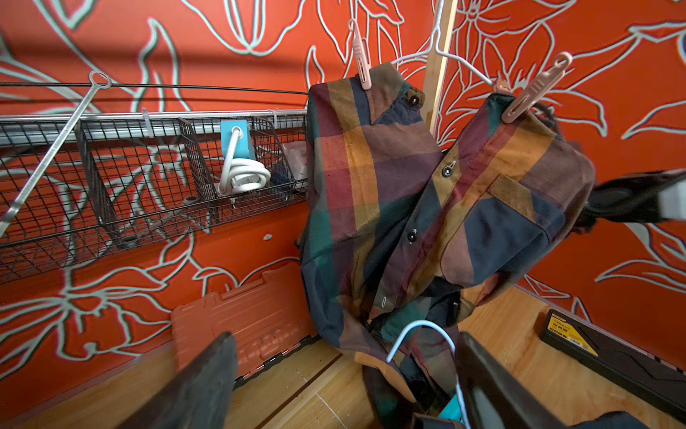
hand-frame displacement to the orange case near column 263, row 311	16.7 cm left, 30.1 cm down and 27.7 cm forward
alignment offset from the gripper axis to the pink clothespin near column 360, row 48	1.8 cm right and 11.9 cm up
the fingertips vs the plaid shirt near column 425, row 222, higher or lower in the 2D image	lower
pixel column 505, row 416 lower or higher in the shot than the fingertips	lower
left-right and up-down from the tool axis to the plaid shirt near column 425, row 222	9.9 cm right and 6.5 cm down
